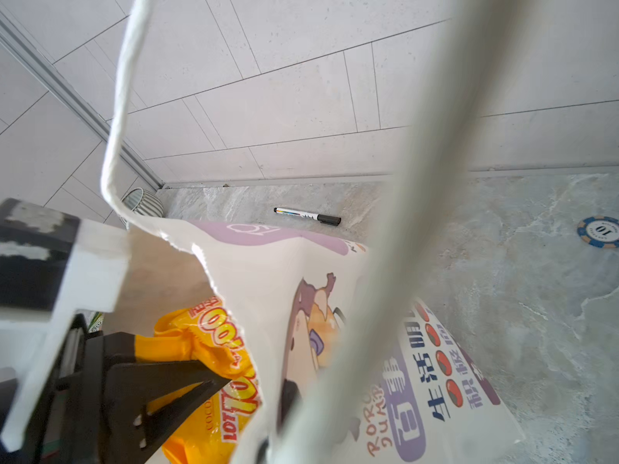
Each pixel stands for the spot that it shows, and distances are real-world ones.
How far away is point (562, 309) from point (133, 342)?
0.41 meters

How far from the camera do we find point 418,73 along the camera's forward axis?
37.5cm

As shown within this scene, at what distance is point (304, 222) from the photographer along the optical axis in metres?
0.49

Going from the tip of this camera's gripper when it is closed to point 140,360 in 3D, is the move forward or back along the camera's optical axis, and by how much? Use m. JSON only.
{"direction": "forward", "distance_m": 0.048}

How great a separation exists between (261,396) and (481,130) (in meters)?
0.46

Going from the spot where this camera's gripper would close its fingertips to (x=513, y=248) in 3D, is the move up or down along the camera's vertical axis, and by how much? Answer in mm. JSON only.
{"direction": "up", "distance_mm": 35}

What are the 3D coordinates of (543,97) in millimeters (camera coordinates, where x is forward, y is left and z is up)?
(363, -279, 151)

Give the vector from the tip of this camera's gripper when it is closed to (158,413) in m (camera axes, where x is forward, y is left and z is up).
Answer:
(0.045, 0.075, -0.041)

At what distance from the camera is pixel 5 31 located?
1.583 feet

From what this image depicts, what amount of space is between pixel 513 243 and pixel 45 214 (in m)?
0.45

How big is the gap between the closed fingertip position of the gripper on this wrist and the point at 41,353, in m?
0.11

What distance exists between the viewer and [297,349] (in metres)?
0.10

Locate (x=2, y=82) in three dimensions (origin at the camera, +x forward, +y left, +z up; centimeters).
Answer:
(49.1, 63.7, 29.4)

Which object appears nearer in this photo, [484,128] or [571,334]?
[571,334]

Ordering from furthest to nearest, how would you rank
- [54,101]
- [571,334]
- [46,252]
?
[54,101]
[571,334]
[46,252]

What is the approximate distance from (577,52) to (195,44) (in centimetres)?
48.7

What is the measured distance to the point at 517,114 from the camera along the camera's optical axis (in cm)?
38.4

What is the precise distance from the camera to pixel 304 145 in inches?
20.63

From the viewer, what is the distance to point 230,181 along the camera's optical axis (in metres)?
0.65

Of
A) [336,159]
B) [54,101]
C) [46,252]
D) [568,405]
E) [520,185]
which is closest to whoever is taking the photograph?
[46,252]

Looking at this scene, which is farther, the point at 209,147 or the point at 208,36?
the point at 209,147

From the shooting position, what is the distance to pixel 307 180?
1.806 ft

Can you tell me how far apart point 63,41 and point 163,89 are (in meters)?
0.21

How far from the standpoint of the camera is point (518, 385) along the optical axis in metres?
0.28

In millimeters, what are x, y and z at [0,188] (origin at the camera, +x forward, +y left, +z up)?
(491, 662, 91)

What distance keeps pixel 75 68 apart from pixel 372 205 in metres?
0.68

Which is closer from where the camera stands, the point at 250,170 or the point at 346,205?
the point at 346,205
